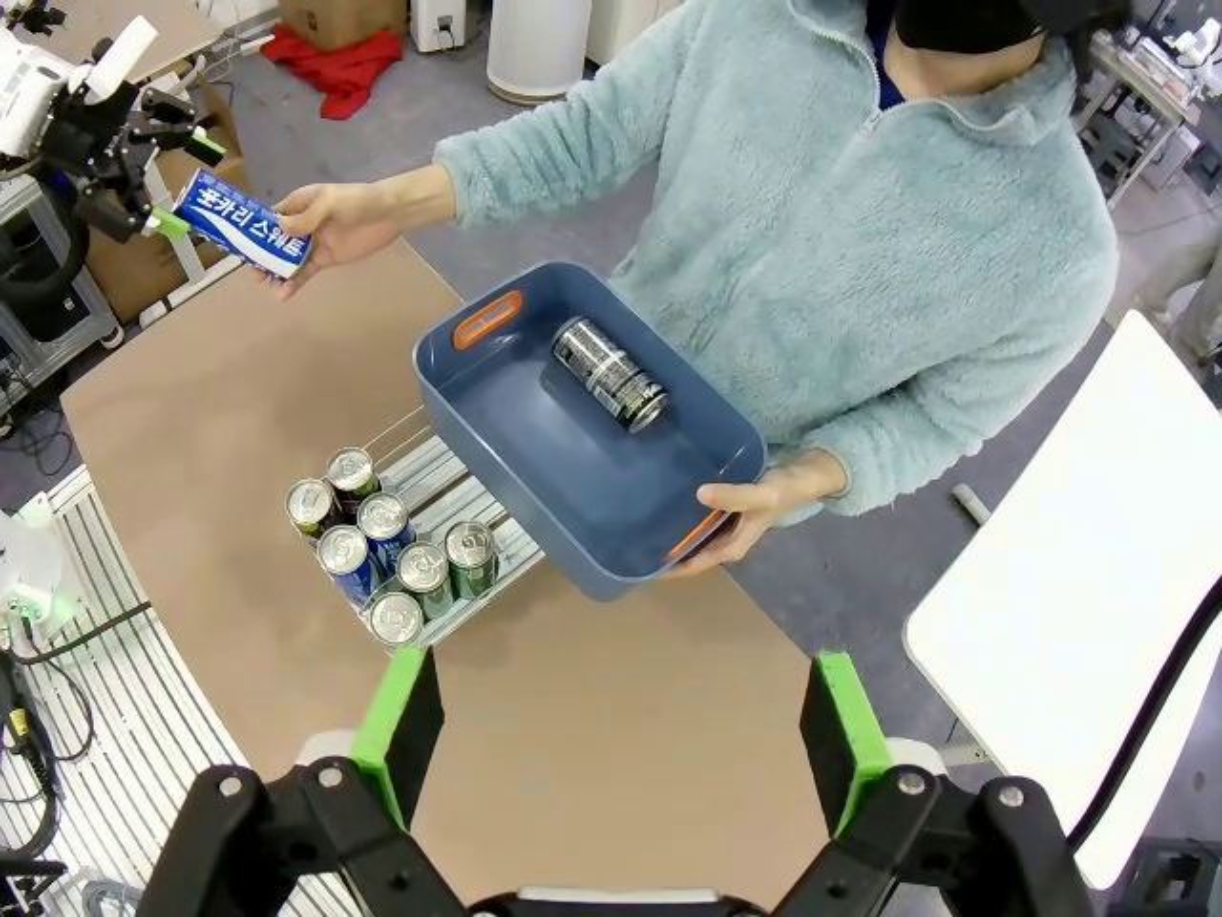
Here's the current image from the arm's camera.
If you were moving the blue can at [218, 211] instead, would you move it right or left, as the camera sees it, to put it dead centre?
right
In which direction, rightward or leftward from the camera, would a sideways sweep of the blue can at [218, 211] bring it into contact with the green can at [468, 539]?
rightward
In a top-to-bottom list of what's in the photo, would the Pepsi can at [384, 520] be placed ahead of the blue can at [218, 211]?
no
